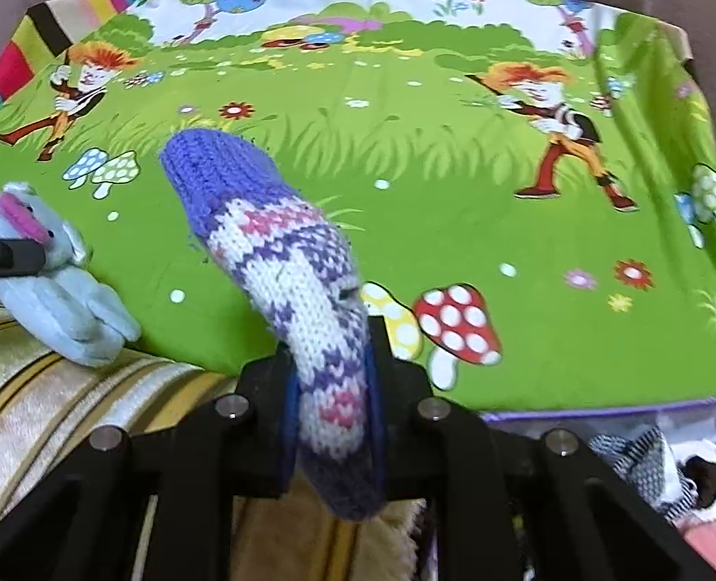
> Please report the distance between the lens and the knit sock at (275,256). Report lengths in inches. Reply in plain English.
Seen from the camera, the knit sock at (275,256) lies at a depth of 4.0 in.
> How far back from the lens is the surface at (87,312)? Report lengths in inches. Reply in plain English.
The surface at (87,312) sits 7.0 in from the camera.
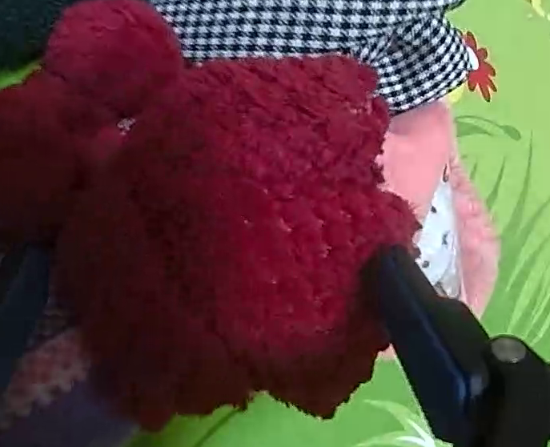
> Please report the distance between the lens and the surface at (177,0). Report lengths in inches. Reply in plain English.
Seen from the camera, the surface at (177,0) lies at a depth of 5.4 in.
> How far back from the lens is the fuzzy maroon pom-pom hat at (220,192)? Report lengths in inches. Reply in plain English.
The fuzzy maroon pom-pom hat at (220,192) sits 4.2 in from the camera.
